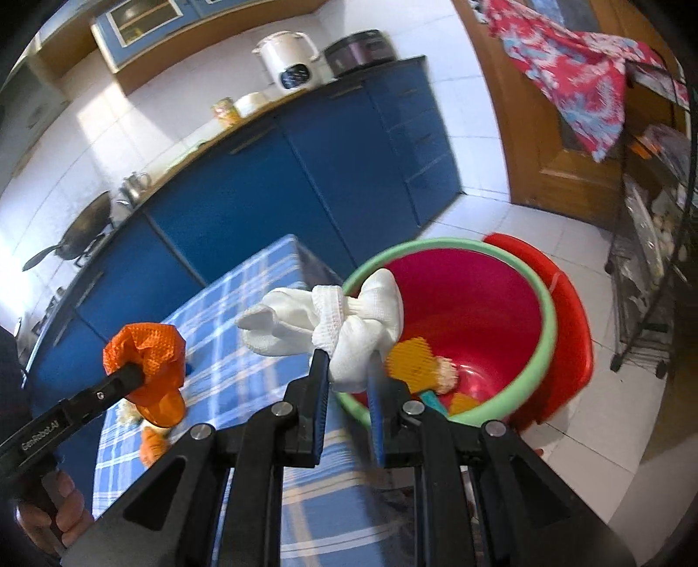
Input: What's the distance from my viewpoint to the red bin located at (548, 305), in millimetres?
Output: 190 mm
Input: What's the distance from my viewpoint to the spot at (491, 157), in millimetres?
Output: 1017 mm
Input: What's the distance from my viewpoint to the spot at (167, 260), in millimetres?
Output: 635 mm
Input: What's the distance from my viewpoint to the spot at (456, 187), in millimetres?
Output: 1263 mm
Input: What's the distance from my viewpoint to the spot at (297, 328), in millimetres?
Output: 121 mm
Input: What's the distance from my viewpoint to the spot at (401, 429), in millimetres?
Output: 71 mm
